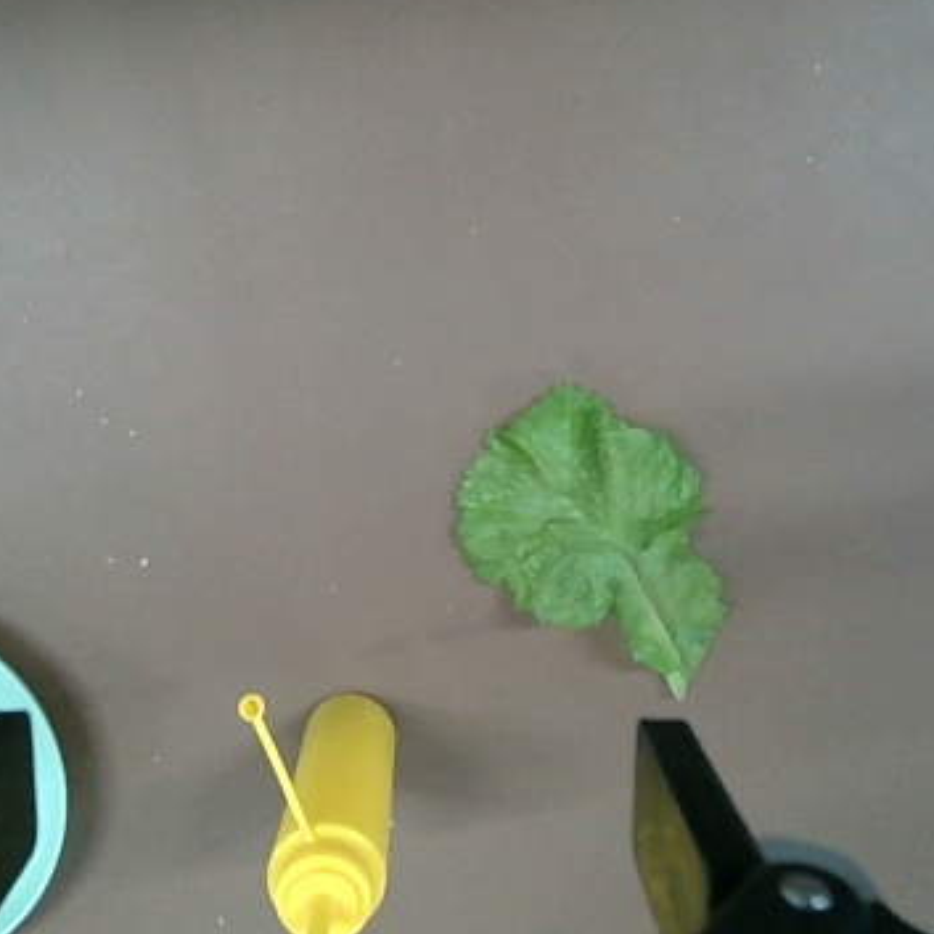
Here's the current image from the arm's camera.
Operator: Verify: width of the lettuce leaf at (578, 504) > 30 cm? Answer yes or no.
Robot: no
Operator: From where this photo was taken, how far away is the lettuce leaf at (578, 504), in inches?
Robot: 20.5 in
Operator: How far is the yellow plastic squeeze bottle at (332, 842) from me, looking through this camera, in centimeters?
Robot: 40.3 cm
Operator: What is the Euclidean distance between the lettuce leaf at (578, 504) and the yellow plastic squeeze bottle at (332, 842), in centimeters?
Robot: 20.4 cm
